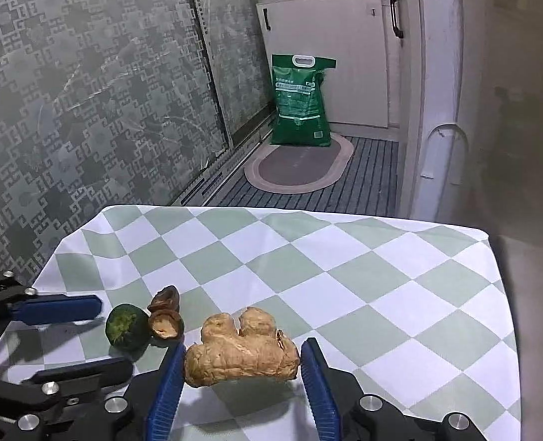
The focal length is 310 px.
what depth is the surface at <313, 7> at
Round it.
1.05 metres, roughly.

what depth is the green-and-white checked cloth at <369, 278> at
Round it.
0.16 metres, roughly.

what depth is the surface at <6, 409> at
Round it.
0.07 metres, roughly.

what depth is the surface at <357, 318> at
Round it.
0.14 metres, roughly.

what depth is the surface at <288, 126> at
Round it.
1.30 metres, roughly.

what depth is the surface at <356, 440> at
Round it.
0.06 metres, roughly.

